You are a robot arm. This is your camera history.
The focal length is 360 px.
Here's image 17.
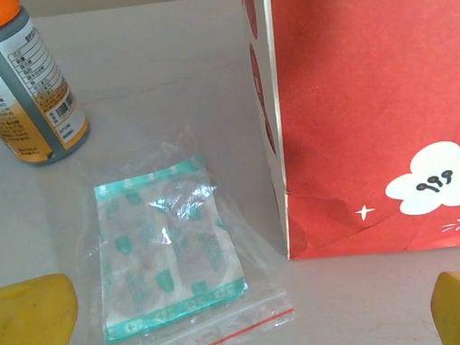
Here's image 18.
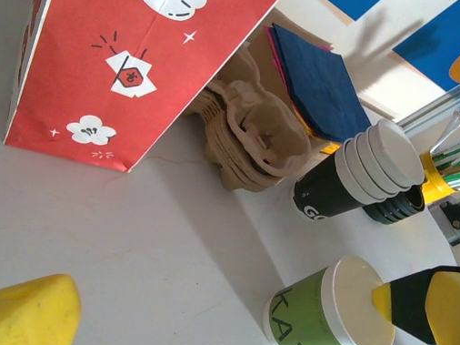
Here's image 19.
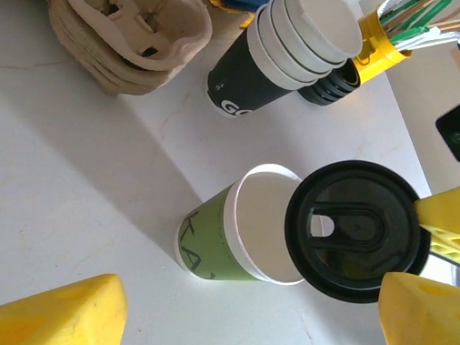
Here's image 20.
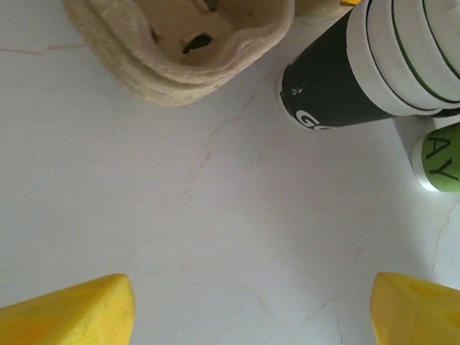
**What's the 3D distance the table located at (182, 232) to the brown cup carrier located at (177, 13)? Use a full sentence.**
The Euclidean distance from the table located at (182, 232) to the brown cup carrier located at (177, 13) measures 14.0 centimeters.

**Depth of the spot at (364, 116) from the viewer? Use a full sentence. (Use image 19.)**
The distance from the camera to the spot at (364, 116) is 60.9 centimeters.

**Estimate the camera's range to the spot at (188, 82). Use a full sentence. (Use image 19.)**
From the lens, the spot at (188, 82) is about 39.3 centimeters away.

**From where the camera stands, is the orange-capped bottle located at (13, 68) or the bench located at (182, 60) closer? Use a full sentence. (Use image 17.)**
The nearer to the camera, of the orange-capped bottle located at (13, 68) and the bench located at (182, 60), is the orange-capped bottle.

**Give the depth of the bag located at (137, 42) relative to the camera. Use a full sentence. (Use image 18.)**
The camera is separated from the bag located at (137, 42) by 22.6 centimeters.

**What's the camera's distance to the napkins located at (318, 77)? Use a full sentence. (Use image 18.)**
The picture puts the napkins located at (318, 77) at a depth of 57.7 centimeters.

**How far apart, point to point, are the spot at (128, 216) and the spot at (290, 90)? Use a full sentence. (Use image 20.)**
Between the spot at (128, 216) and the spot at (290, 90), the distance is 15.0 centimeters.

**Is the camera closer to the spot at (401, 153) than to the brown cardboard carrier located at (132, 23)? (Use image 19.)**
no

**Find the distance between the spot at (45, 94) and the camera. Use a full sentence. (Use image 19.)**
The depth at the spot at (45, 94) is 29.7 centimeters.

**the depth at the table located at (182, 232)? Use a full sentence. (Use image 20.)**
Looking through the camera, the table located at (182, 232) is about 24.7 centimeters away.

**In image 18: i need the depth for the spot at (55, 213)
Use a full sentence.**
The camera's distance to the spot at (55, 213) comes out to 30.6 centimeters.

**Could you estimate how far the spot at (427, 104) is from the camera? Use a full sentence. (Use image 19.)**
Looking through the camera, the spot at (427, 104) is about 72.0 centimeters away.

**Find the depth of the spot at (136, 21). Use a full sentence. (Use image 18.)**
The range from the camera to the spot at (136, 21) is 21.3 centimeters.

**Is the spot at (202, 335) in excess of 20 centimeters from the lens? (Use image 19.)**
yes

